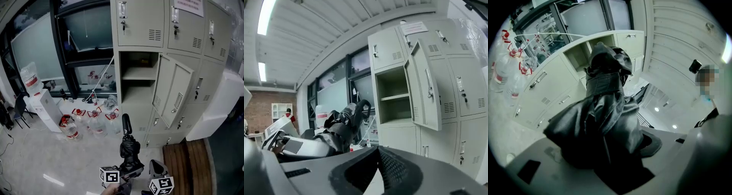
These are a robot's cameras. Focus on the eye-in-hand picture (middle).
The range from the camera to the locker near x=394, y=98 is 61 cm.
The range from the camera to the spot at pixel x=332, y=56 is 203 cm.
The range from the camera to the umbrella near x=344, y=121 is 19 cm.
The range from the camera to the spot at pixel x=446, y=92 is 32 cm.
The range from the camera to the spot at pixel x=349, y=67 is 190 cm.
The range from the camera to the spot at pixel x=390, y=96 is 90 cm.
